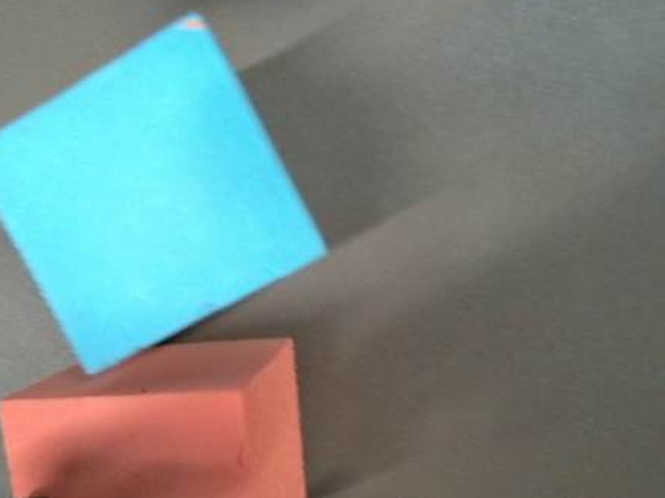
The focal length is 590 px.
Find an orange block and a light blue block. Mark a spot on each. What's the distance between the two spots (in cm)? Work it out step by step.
Orange block: at (164, 457), depth: about 13.7 cm
Light blue block: at (144, 197), depth: about 12.9 cm
Difference in the image plane: about 5.9 cm
Depth difference = 13.7 - 12.9 = 0.8 cm
Straight-line distance = sqrt(difference in the image plane^2 + depth difference^2) = sqrt(5.9^2 + 0.8^2) = 6.0 cm
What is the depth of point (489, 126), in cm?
17.7
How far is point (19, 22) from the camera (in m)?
0.184
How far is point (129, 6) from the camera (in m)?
0.181
